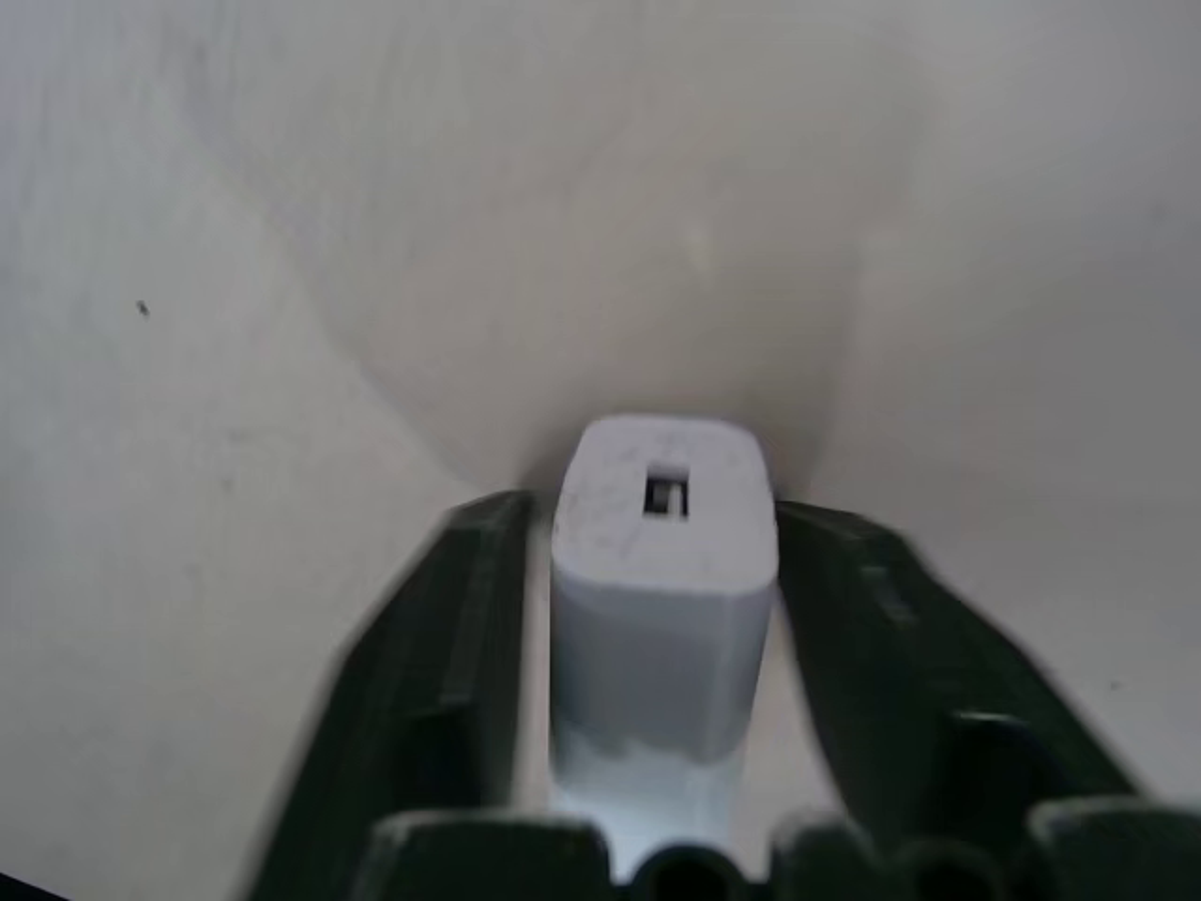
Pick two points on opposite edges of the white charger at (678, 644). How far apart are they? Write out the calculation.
Actual size ≈ 2.4 cm
Endpoints: (550, 644), (764, 644)
Apparent size = 764 - 550 = 214 px
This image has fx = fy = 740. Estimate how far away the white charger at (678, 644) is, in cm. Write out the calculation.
Distance from the camera = focal length · actual size / apparent size = 740 · 2.4 / 214 = 8.3 cm
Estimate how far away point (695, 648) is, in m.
0.08
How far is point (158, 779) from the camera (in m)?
0.15
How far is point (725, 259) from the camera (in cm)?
8.9
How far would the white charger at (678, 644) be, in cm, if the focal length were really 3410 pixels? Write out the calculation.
Distance from the camera = focal length · actual size / apparent size = 3410 · 2.4 / 214 = 38.2 cm
